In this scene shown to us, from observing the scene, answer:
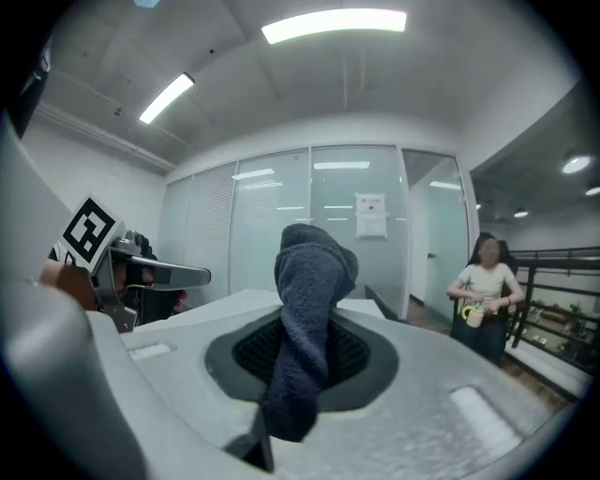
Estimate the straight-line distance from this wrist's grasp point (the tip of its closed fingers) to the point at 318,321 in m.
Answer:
0.034

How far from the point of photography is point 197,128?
226.4 cm

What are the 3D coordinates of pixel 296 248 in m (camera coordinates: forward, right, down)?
(0.108, -0.004, 0.009)

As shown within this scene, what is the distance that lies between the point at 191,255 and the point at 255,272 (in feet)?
4.275

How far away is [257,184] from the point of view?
180.7cm

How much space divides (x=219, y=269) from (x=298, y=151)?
1958 millimetres

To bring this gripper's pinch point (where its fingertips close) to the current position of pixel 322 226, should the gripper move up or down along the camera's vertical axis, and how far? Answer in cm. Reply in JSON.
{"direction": "up", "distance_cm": 17.4}

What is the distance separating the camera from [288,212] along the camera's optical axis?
5.456 ft

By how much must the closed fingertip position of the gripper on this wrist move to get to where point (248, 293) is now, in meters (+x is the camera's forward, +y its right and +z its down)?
(0.864, -0.388, 0.365)

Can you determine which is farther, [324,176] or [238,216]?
[238,216]

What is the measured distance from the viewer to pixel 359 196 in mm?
1476

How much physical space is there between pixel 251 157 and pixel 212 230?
1236mm

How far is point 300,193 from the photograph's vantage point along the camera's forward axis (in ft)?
5.402

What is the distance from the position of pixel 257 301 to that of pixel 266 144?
6.675ft

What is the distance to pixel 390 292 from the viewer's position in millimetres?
1337

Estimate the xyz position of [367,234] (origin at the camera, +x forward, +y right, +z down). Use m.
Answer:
(1.431, 0.696, -0.027)

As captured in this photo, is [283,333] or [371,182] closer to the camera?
[283,333]

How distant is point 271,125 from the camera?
1845 mm

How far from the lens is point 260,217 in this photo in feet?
5.750

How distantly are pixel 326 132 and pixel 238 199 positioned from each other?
1514 mm

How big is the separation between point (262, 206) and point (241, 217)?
0.339 metres

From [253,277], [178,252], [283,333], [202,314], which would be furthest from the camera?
[178,252]

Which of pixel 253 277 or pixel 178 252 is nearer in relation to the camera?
pixel 253 277

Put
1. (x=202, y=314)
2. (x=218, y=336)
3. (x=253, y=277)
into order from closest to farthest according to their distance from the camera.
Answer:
(x=218, y=336)
(x=202, y=314)
(x=253, y=277)

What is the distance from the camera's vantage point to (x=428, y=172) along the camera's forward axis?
1425 millimetres

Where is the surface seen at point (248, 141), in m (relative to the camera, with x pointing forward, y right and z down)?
(1.914, -0.845, -1.521)

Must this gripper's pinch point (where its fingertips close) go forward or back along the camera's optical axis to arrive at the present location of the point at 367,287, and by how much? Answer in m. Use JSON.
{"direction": "forward", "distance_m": 0.947}
